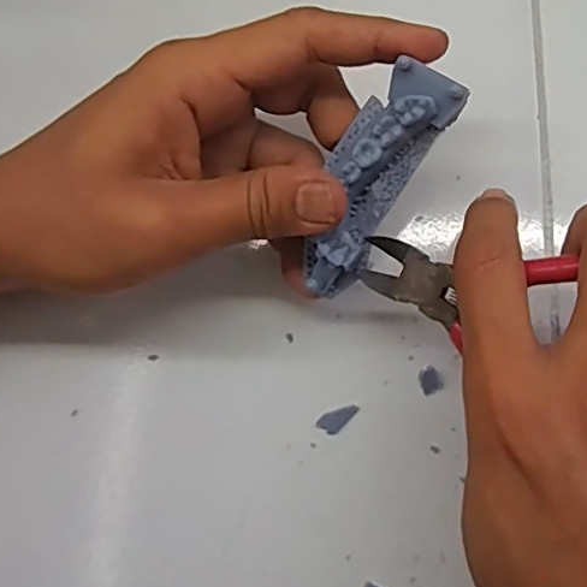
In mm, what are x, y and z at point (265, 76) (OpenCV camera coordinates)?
(-10, -75, 225)

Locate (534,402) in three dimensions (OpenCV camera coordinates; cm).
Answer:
(6.8, 2.9, 19.0)

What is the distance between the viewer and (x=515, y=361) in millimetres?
199

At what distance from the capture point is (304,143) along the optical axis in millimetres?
268

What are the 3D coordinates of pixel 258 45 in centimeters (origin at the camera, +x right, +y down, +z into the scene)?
(-1.2, -8.4, 22.0)

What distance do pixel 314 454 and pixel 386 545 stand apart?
0.042 meters

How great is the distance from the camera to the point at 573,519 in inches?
7.10

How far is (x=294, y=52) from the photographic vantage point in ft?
0.727

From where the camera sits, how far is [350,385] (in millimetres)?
279

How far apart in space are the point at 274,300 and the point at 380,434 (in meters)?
0.067

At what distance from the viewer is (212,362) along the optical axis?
0.287 meters

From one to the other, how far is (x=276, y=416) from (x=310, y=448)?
0.059 feet

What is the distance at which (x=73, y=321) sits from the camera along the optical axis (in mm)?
285

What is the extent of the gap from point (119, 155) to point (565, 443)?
15.8cm

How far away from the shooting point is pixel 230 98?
0.229 metres

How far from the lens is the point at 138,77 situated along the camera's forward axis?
22.7 cm

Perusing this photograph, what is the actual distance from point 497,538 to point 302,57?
0.517 ft

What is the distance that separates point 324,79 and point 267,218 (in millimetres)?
60
